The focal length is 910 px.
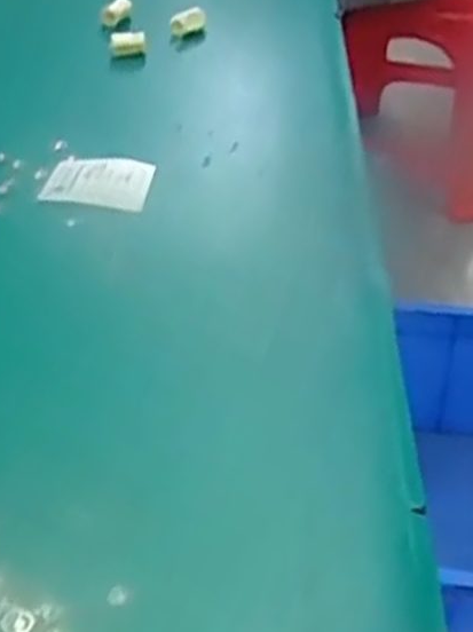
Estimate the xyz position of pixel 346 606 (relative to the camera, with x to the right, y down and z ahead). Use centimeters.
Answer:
(4.1, 10.7, 33.8)

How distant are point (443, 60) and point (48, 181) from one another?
1344mm

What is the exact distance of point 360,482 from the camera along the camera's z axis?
1.278ft

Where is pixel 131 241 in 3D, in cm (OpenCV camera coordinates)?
(-5.3, -3.8, 46.2)

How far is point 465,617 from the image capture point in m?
0.885

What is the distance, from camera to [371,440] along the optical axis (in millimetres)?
397

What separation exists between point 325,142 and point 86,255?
172 millimetres

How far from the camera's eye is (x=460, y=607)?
888mm

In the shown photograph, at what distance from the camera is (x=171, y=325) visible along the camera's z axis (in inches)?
18.04

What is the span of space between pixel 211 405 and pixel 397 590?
0.497 ft

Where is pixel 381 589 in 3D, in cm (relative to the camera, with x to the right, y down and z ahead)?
(5.4, 10.0, 33.5)

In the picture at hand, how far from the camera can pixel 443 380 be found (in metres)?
1.209

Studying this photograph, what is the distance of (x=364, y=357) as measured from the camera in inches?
16.68

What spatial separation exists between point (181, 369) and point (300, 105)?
20.0cm

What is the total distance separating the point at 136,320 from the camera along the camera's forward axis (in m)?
0.457

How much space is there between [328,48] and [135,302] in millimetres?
263

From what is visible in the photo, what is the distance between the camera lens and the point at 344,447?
16.12 inches
